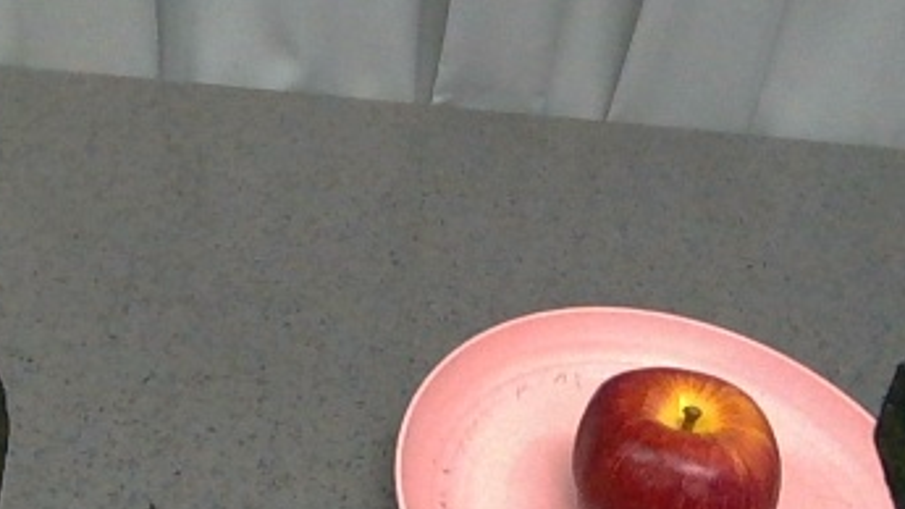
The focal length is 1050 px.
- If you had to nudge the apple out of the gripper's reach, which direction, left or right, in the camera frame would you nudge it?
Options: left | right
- right
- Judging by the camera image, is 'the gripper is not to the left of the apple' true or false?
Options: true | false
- false
